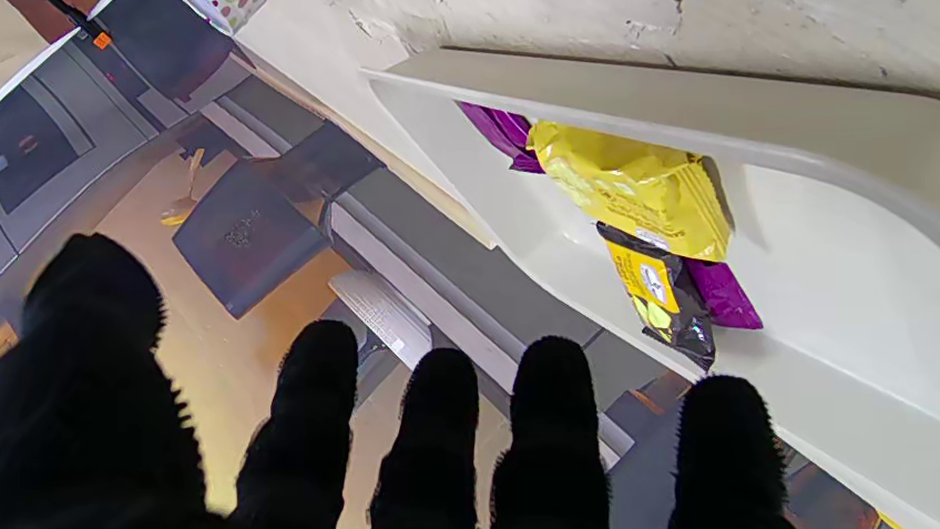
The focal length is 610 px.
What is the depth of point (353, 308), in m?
0.63
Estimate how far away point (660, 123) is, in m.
0.16
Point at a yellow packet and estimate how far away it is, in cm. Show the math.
Position in the image: (639, 185)
Opposite edges: (548, 173), (723, 212)
Span in pixels = sqrt((723 - 548)**2 + (212 - 173)**2) = 179 px
Real span ~ 7.0 cm
Depth = focal length * real span / span in pixels = 610 * 7.0 / 179 = 23.9 cm
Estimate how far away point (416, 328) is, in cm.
59.0
